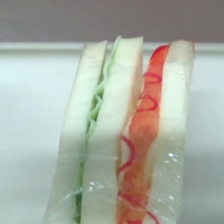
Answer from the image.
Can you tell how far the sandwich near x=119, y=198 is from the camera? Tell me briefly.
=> 116 mm.
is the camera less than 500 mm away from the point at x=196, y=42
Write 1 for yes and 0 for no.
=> 1
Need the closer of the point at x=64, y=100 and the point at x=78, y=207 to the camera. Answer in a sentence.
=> The point at x=78, y=207 is closest.
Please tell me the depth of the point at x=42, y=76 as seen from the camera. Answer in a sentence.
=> I'd estimate 255 mm.
